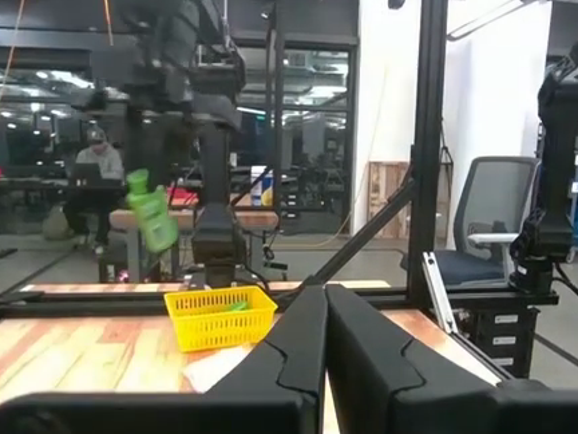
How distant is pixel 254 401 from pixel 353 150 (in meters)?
4.724

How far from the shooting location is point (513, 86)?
3658mm

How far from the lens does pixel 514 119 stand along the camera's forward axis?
3.662 metres

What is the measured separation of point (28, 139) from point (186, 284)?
4049mm

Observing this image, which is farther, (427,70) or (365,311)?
(427,70)

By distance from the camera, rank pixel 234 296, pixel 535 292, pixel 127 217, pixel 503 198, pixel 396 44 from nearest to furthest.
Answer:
pixel 234 296 < pixel 535 292 < pixel 127 217 < pixel 503 198 < pixel 396 44

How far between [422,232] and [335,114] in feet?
13.129

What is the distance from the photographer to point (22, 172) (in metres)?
4.072

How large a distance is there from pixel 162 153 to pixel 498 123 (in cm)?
390.0

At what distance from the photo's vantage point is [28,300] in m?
0.754

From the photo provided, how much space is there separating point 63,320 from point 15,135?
410.8 cm

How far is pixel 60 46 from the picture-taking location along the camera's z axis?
3.986 metres

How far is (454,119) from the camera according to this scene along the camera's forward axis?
4.081 m

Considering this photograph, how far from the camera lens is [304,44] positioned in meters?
4.472

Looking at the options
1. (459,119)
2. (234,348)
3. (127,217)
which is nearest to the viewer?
(234,348)

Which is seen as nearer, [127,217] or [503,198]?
[127,217]

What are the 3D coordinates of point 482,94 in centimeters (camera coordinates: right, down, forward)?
(170.7, -107.9, 383.2)

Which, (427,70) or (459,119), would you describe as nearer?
(427,70)

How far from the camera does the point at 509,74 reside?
3.670 m

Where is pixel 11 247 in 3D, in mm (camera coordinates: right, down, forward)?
(-2713, 295, 4197)

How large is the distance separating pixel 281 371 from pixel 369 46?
4853 millimetres

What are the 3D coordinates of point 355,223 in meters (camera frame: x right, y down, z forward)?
(0.725, 0.068, 4.748)

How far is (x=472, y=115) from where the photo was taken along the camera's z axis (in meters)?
3.898
